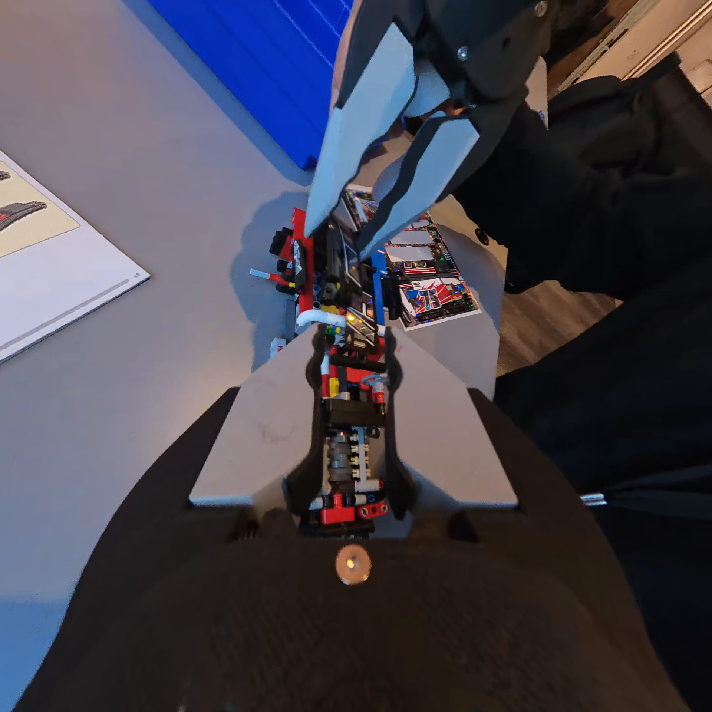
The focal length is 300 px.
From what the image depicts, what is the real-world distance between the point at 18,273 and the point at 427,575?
0.839ft

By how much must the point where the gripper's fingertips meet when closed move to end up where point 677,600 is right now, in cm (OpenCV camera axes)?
(19.6, 16.3, 2.9)

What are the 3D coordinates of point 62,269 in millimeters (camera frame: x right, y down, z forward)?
(-182, -53, 185)

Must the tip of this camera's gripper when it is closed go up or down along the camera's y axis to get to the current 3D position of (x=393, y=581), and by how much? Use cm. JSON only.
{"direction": "down", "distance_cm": 5.1}

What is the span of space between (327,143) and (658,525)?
0.314 m

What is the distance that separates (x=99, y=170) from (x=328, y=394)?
0.776 feet

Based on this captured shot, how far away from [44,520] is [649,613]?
1.146 ft

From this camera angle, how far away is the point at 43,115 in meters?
0.215

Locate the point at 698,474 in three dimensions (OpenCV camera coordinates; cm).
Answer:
(22.0, 7.6, 19.2)

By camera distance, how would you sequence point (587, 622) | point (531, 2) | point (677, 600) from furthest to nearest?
point (677, 600) → point (531, 2) → point (587, 622)

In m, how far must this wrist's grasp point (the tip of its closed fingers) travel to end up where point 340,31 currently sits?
0.483

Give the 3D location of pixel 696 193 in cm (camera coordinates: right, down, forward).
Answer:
(31.4, -14.9, 27.5)

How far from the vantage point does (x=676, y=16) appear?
352.8 centimetres

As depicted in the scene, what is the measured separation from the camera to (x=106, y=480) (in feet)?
0.529

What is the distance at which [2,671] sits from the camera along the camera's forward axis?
0.123m

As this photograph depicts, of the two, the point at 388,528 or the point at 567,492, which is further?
the point at 388,528

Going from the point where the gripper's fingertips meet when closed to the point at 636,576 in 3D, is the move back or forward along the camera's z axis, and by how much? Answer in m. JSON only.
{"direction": "forward", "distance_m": 0.044}

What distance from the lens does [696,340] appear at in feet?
0.721

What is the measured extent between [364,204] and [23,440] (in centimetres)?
36.9

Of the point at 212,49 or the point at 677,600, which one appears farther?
the point at 212,49

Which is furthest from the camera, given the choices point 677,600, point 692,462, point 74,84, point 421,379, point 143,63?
point 143,63

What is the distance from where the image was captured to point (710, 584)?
17.4 cm

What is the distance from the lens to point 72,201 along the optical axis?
20.4 centimetres

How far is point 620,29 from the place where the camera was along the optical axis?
3602 mm

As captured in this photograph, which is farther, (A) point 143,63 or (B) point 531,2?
(A) point 143,63

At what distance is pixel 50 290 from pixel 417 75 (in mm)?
243

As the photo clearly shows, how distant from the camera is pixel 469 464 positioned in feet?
0.232
